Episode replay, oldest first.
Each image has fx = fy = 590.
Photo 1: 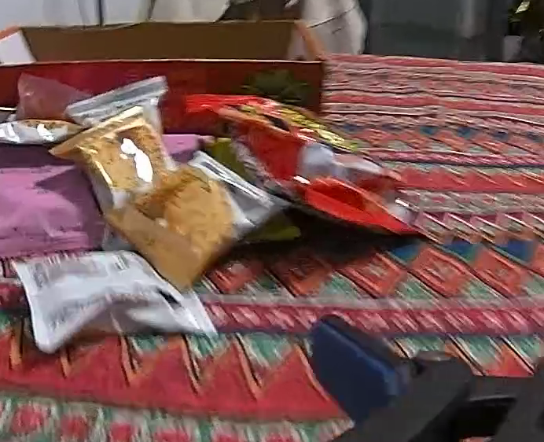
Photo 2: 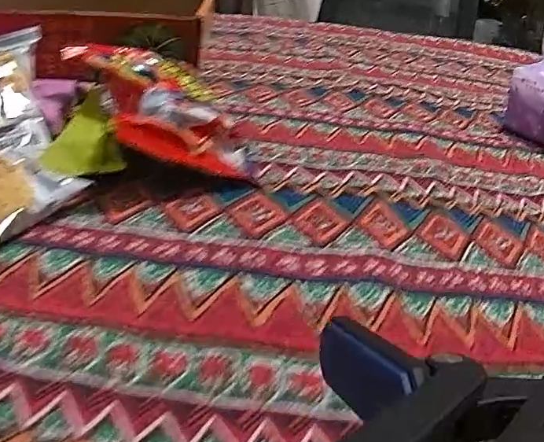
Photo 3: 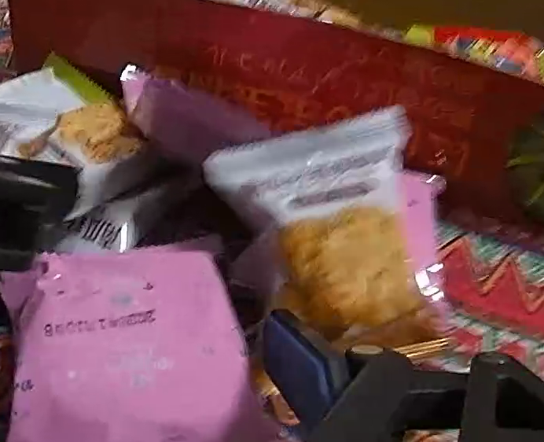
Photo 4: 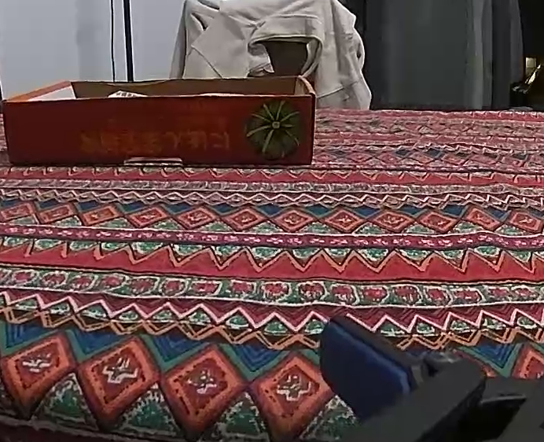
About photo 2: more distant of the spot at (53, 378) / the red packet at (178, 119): red packet at (178, 119)
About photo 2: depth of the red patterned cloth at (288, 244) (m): 0.30
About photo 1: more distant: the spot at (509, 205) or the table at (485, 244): spot at (509, 205)
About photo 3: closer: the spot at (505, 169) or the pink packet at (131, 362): pink packet at (131, 362)
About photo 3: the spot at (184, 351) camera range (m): 0.15
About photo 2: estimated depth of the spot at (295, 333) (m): 0.24
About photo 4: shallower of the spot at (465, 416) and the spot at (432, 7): spot at (465, 416)
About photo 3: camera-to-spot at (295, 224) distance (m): 0.17
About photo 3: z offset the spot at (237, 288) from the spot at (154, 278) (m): 0.03
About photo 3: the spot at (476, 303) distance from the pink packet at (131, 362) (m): 0.13
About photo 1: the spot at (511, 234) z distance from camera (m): 0.34
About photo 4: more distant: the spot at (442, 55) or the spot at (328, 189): spot at (442, 55)
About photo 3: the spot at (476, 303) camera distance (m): 0.22
